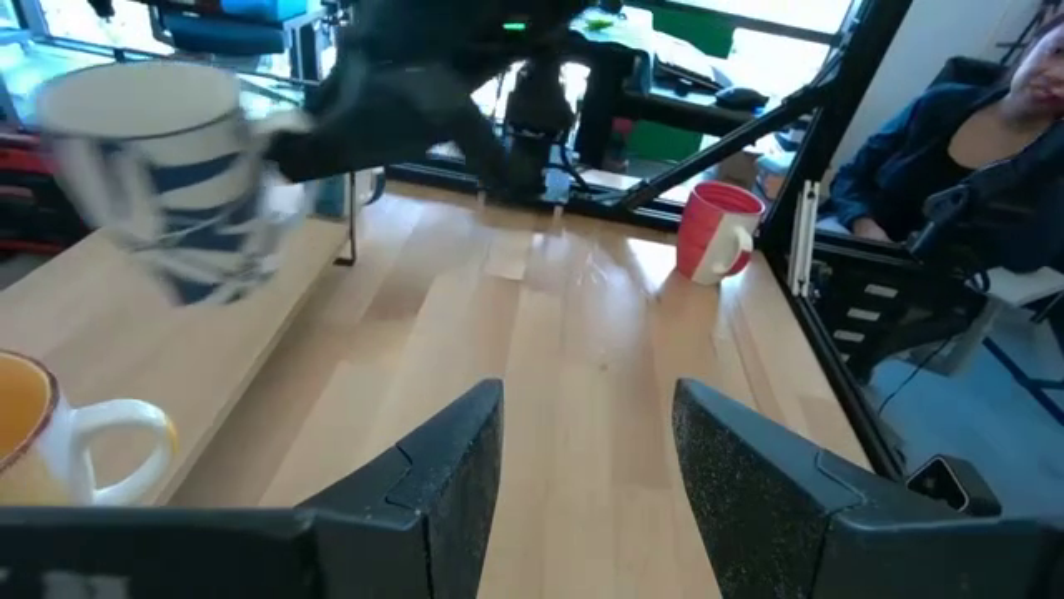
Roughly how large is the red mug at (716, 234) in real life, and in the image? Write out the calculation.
Real size ≈ 12.3 cm
Endpoints: (702, 284), (731, 185)
Size in pixels = sqrt((731 - 702)^2 + (284 - 185)^2) = 103 px
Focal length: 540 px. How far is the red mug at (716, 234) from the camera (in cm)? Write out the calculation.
Depth = focal length * real size / size in pixels = 540 * 12.3 / 103 = 64.5 cm
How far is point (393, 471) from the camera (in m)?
0.067
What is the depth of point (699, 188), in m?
0.649
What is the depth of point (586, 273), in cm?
64.4
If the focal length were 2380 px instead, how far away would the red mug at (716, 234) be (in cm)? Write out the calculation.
Depth = focal length * real size / size in pixels = 2380 * 12.3 / 103 = 284.2 cm
